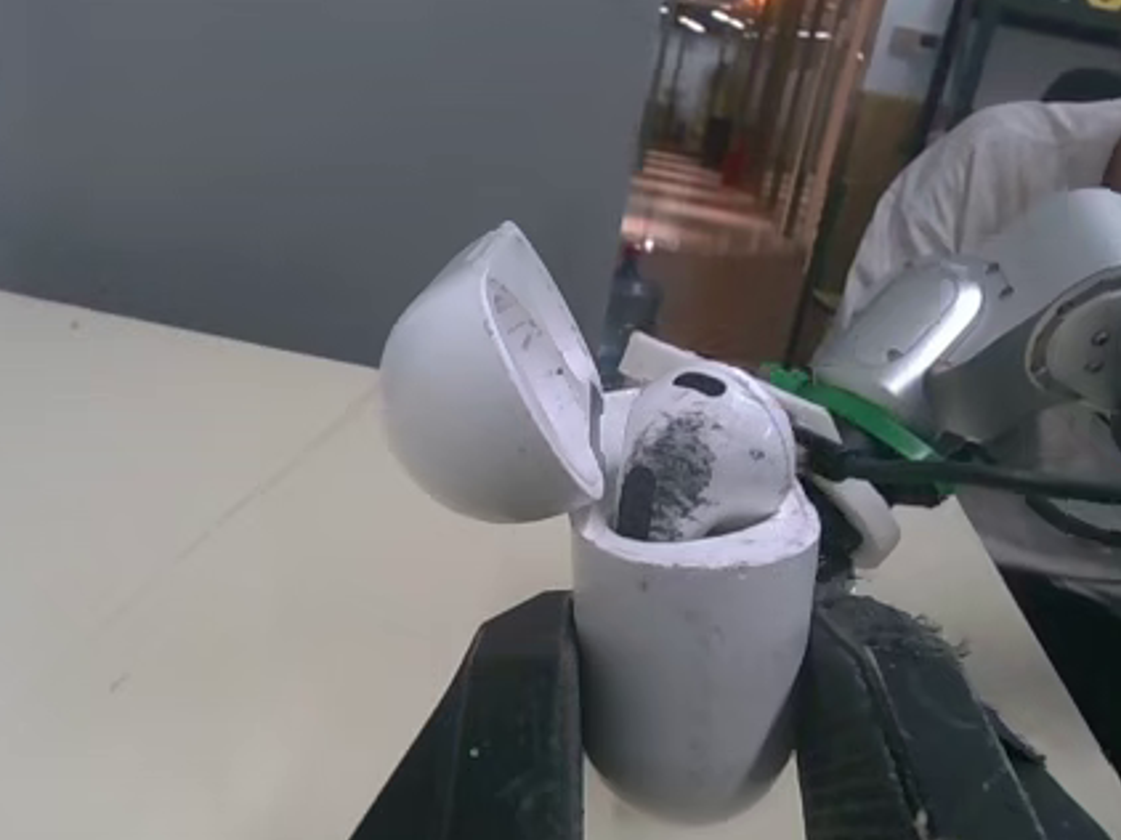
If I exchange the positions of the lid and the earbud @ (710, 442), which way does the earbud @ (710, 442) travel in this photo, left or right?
Left.
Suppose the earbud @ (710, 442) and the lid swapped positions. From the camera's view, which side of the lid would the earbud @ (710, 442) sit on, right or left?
Left.
